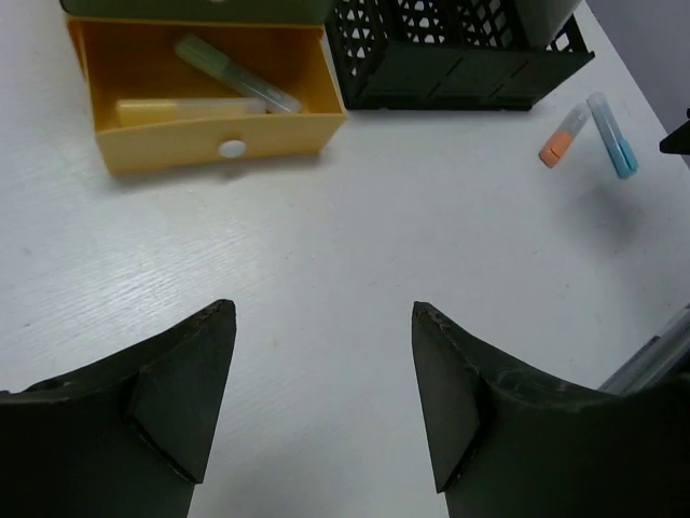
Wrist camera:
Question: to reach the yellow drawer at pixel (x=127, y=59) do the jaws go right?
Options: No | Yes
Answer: No

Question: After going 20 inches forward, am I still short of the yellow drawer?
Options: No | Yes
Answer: No

